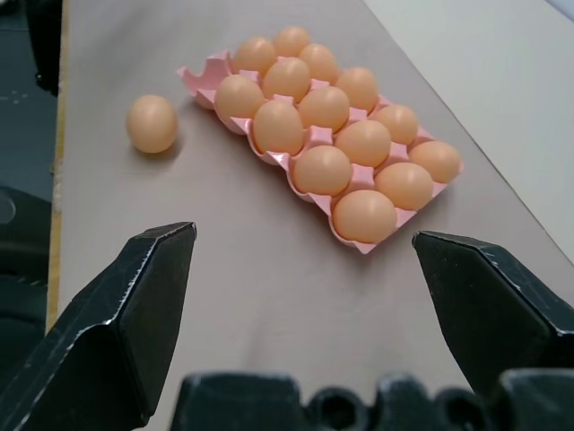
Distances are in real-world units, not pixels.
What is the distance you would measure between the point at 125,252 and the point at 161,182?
0.683 ft

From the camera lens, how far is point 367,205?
0.767ft

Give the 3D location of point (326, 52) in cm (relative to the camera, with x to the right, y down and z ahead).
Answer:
(4.1, -15.1, 32.9)

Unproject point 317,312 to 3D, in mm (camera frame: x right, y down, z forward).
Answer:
(22, 62, 223)

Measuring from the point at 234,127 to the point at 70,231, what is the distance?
5.58 inches

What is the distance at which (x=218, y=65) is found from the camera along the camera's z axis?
32.4cm

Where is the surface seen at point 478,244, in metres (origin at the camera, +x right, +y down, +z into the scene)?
(0.043, 0.007, 0.077)

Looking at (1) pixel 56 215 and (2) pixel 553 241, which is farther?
(2) pixel 553 241

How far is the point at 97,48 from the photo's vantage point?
35.8 centimetres

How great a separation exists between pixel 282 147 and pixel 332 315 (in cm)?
12.5

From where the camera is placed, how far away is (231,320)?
21.3cm

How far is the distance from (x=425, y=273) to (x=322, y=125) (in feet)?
0.676

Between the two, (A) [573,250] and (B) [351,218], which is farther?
(A) [573,250]

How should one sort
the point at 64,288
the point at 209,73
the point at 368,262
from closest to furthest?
the point at 64,288, the point at 368,262, the point at 209,73

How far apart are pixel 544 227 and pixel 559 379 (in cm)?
30.8

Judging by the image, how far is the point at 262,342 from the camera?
0.208 m

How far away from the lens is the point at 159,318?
7.1cm

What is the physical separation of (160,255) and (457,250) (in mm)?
66

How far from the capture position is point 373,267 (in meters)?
0.251

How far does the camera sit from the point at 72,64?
338mm

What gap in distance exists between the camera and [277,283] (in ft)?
0.758

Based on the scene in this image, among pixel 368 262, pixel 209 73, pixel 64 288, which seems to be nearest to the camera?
pixel 64 288
